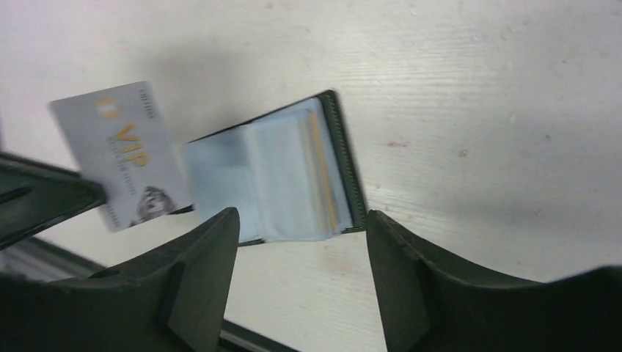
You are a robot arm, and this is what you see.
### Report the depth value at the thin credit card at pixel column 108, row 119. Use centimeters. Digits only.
18.9

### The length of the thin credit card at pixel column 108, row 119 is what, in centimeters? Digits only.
8.4

